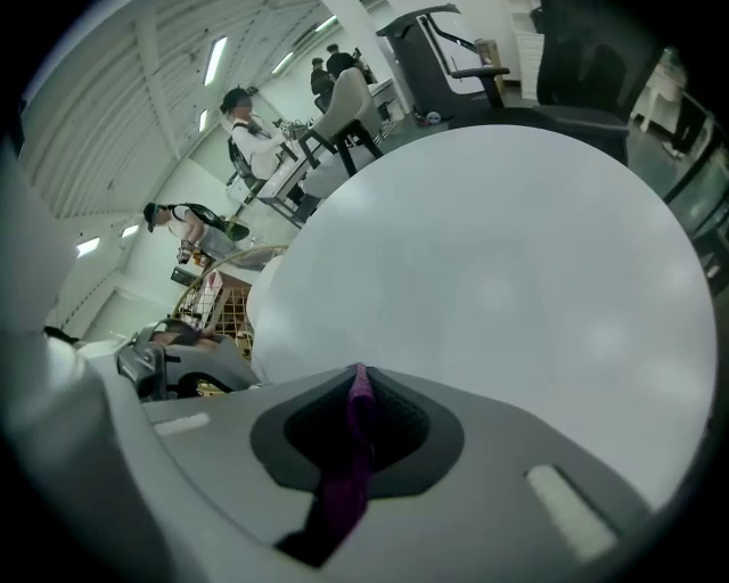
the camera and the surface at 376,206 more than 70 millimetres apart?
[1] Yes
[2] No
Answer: 1
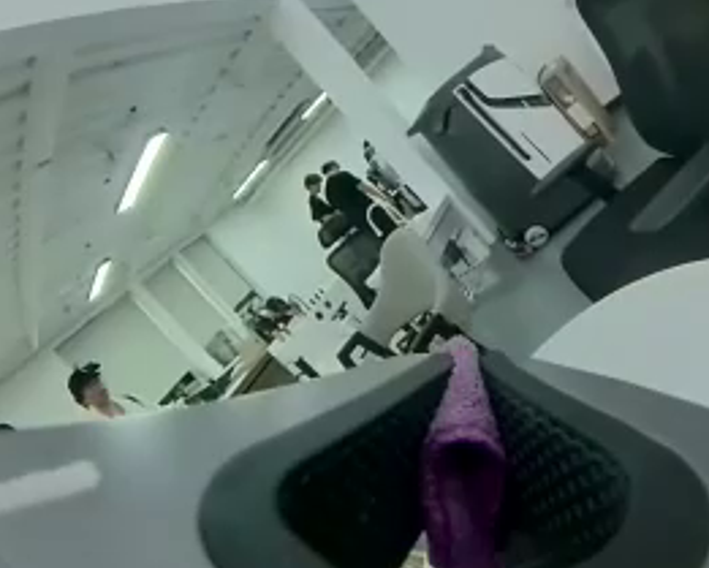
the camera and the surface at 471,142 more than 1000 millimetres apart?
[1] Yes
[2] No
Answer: 1
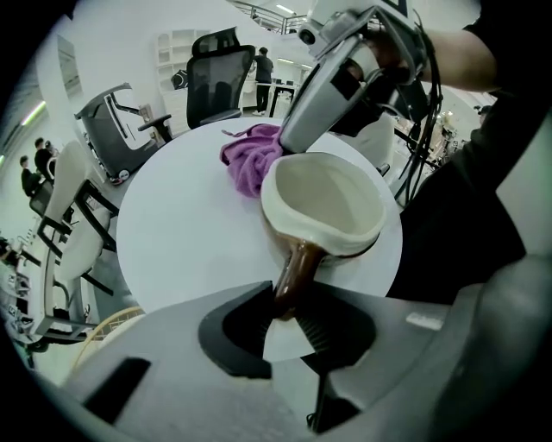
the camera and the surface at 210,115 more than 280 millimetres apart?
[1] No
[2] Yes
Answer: 2
